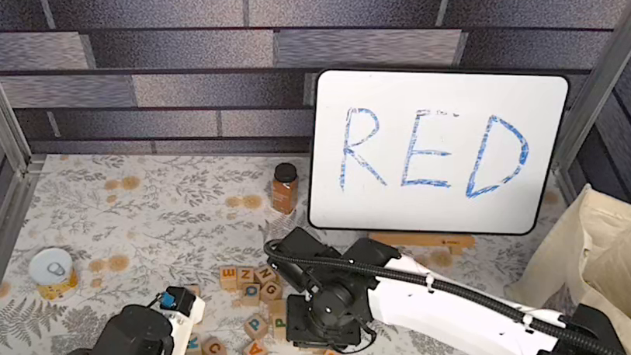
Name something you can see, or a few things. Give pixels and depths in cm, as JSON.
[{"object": "white dry-erase board", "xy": [391, 151], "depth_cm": 98.0}, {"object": "brown spice jar", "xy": [285, 185], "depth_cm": 108.1}]
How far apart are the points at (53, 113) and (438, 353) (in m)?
0.895
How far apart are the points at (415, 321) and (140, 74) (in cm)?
78.2
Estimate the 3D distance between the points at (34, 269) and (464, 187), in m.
0.774
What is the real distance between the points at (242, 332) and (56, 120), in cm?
61.7
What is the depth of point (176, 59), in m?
1.093
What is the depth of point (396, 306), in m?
0.568
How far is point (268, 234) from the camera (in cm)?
110.8
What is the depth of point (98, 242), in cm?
109.5
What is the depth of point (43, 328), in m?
0.979
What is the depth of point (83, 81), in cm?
112.3
